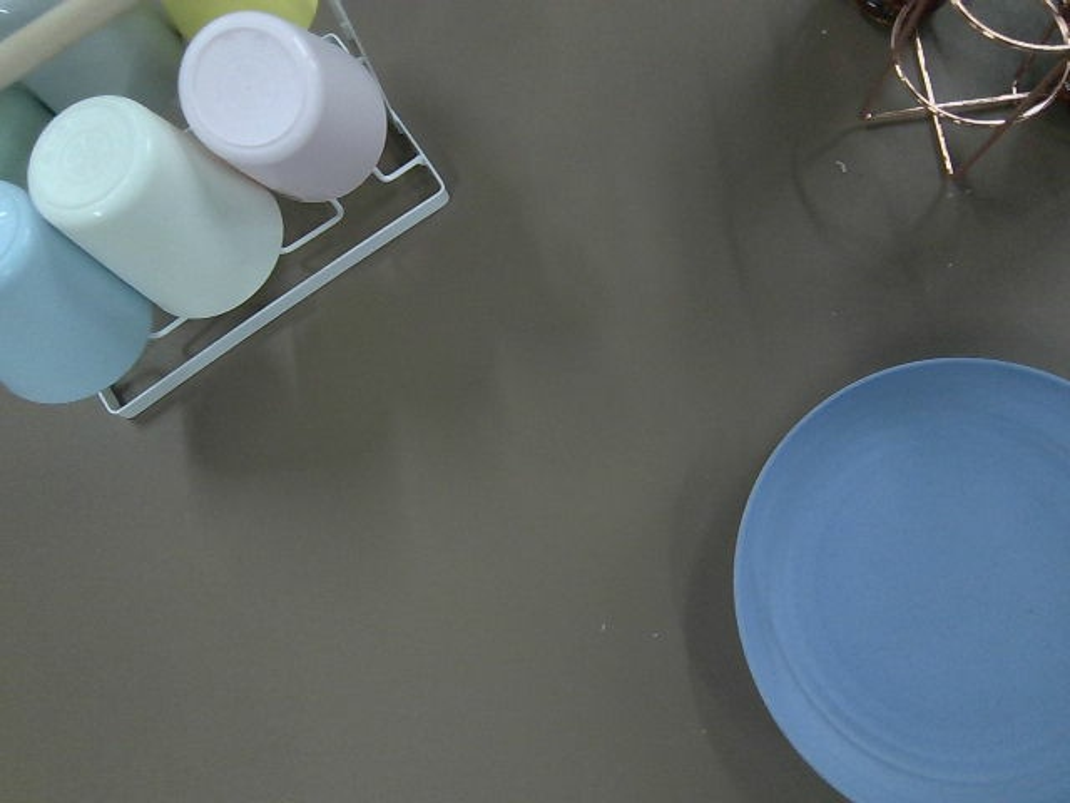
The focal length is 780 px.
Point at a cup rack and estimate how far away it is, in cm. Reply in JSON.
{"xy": [290, 301], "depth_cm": 43.9}
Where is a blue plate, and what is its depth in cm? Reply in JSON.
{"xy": [920, 586], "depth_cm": 38.3}
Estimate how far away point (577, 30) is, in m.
0.46
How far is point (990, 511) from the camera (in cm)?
38.7
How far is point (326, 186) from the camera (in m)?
0.35
